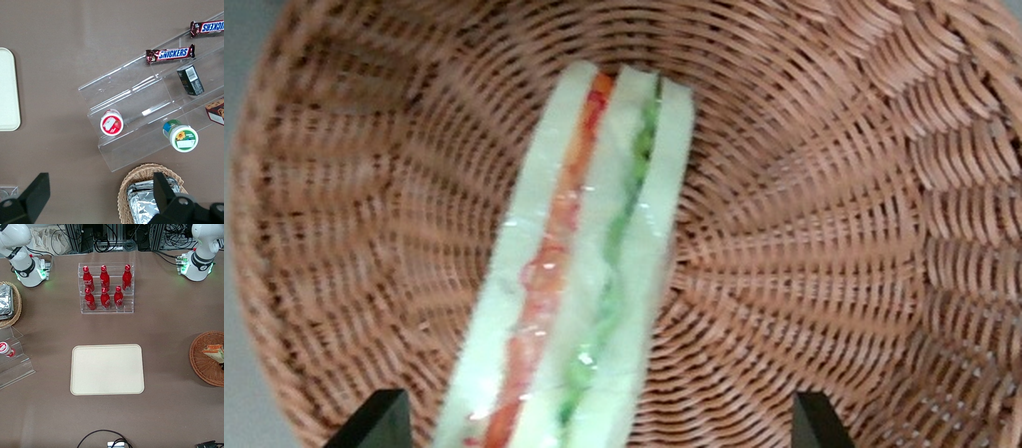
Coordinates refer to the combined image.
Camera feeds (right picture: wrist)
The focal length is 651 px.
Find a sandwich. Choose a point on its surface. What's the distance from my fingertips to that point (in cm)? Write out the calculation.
Where the fingertips would meet: pixel (607, 400), depth ~ 16.3 cm
Sandwich: pixel (572, 321), depth ~ 17.7 cm
Ahead = object depth - fingertip depth = 17.7 - 16.3 = 1.4 cm
Right of the fingertips ~ -1.0 cm
Down from the fingertips ~ -1.7 cm
Straight-line distance = sqrt(ahead**2 + right**2 + down**2) = sqrt(1.4**2 + (-1.0)**2 + (-1.7)**2) = 2.4 cm
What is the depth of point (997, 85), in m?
0.185
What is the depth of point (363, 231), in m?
0.270
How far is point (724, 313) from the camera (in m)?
0.251
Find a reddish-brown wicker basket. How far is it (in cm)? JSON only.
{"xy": [904, 201], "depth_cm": 23.3}
